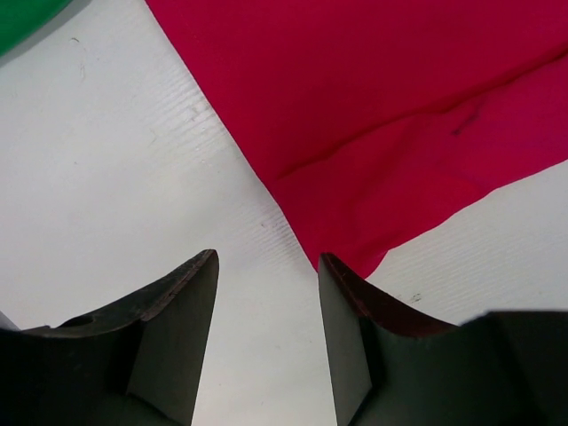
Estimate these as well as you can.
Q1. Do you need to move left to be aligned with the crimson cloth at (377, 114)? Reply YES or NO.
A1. NO.

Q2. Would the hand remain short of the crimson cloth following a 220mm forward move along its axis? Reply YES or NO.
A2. NO.

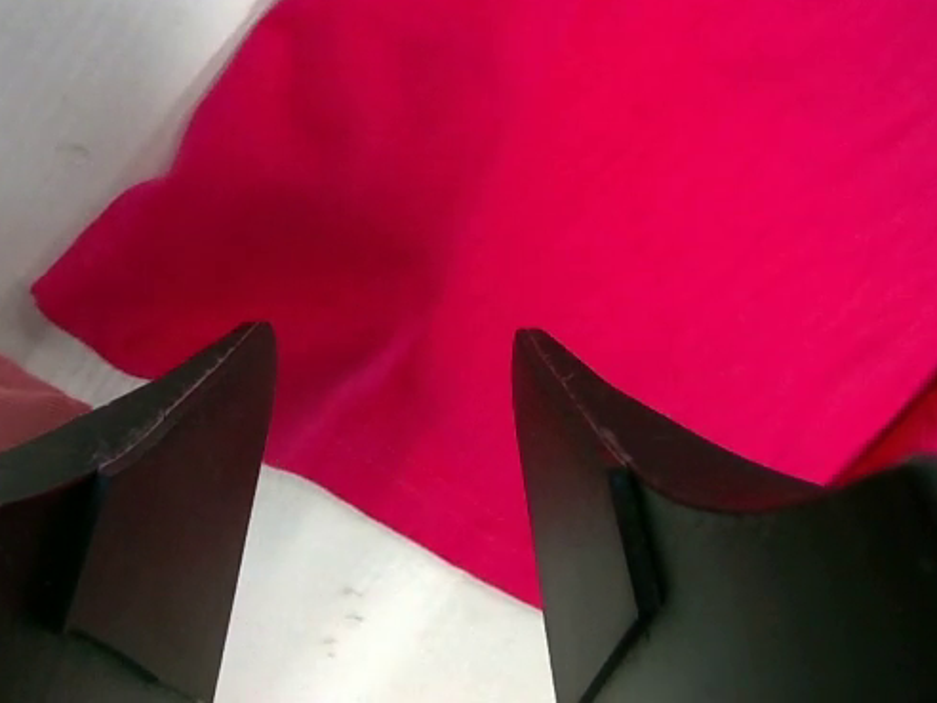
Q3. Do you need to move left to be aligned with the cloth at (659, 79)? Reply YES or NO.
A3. NO.

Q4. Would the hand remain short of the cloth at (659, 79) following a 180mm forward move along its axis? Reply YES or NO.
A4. NO.

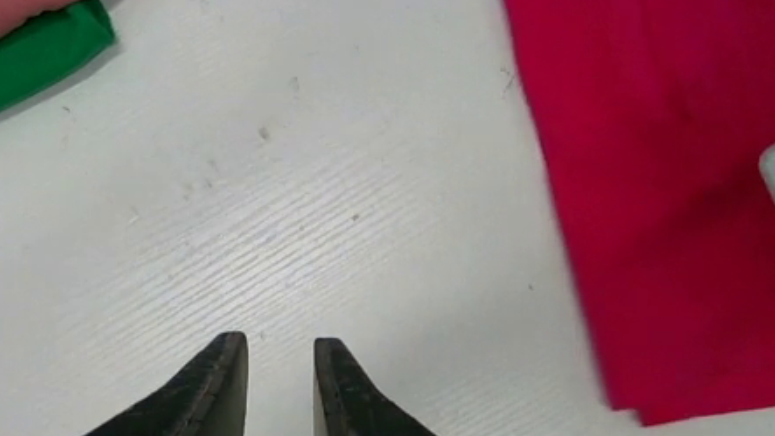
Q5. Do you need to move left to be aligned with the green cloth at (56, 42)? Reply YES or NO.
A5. YES.

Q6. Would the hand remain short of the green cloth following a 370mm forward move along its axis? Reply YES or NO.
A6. NO.

